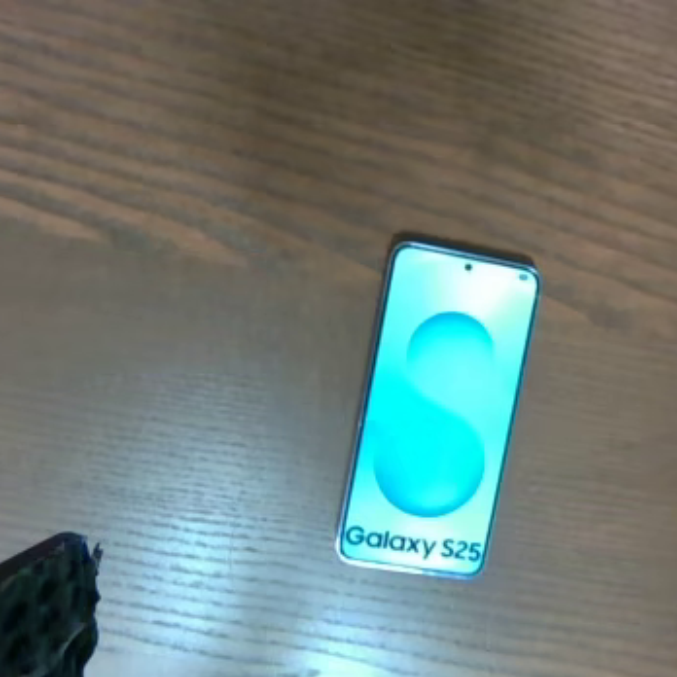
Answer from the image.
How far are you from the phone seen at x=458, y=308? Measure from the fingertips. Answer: Roughly 19.7 cm.
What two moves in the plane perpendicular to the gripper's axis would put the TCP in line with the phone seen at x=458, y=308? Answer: Right 2.8 cm, down 3.5 cm.
